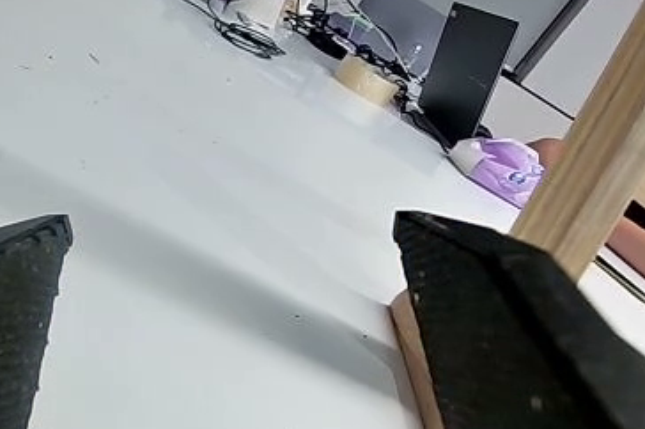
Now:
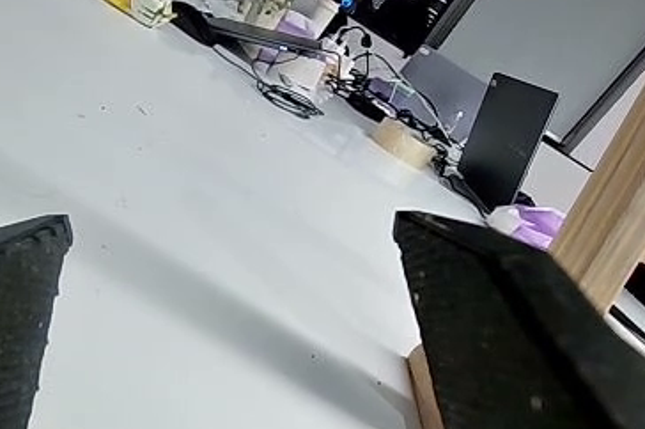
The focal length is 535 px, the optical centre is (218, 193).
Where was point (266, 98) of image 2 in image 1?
[225, 38]
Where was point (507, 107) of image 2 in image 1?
[467, 38]
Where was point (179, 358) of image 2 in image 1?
[159, 336]
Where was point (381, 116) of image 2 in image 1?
[342, 53]
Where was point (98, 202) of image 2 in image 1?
[53, 167]
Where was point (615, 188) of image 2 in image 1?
[609, 123]
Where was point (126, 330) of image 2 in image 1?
[97, 311]
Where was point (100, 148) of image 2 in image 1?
[51, 103]
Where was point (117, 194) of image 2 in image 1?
[75, 155]
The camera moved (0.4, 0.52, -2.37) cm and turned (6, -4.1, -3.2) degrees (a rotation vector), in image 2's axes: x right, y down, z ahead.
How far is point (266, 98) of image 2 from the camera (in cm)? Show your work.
In image 1: (225, 38)
Lens distortion: small
Corrected for the turn = (225, 38) rotated by (-6, 4.1, 3.2) degrees = (270, 98)
Disparity in x = 270 - 266 = 4 px, too small to triangulate
Estimated depth ≈ 75.6 cm
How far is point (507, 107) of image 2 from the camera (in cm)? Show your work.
In image 1: (467, 38)
Lens distortion: small
Corrected for the turn = (467, 38) rotated by (-6, 4.1, 3.2) degrees = (516, 108)
Disparity in x = 516 - 507 = 9 px, too small to triangulate
Estimated depth ≈ 107.4 cm
